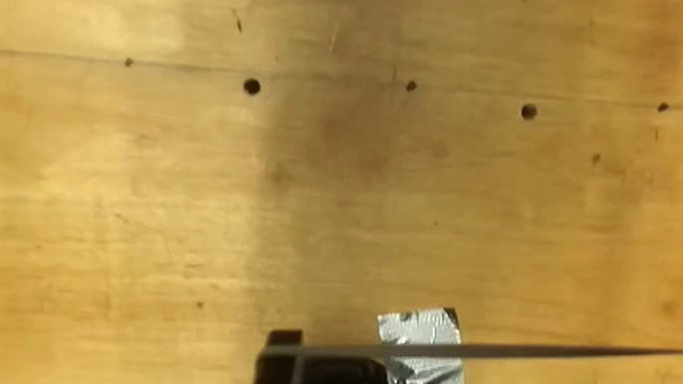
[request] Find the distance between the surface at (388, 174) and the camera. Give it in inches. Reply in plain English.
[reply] The depth of the surface at (388, 174) is 16.9 in.
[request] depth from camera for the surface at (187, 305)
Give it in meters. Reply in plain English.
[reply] Relative to the camera, the surface at (187, 305) sits at a depth of 0.438 m.
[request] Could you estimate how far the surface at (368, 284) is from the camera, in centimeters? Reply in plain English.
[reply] From the lens, the surface at (368, 284) is about 43.7 cm away.
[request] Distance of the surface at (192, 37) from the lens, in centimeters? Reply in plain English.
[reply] From where the picture was taken, the surface at (192, 37) is about 41.6 cm away.
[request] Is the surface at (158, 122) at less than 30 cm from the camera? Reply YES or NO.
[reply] NO.
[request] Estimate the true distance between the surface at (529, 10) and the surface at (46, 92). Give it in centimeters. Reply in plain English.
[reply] Going straight from the surface at (529, 10) to the surface at (46, 92) covers 27.5 cm.
